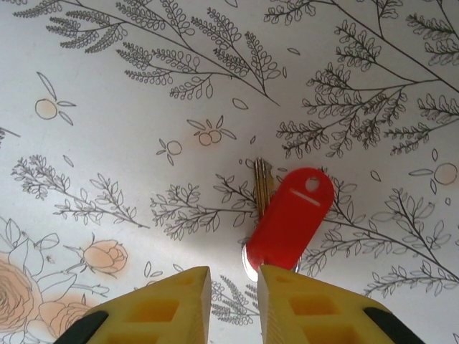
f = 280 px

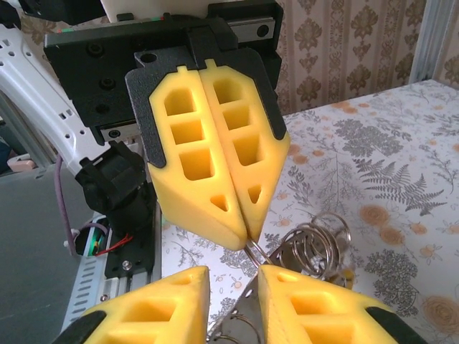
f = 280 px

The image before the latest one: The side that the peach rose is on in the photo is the left.
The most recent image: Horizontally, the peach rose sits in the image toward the right.
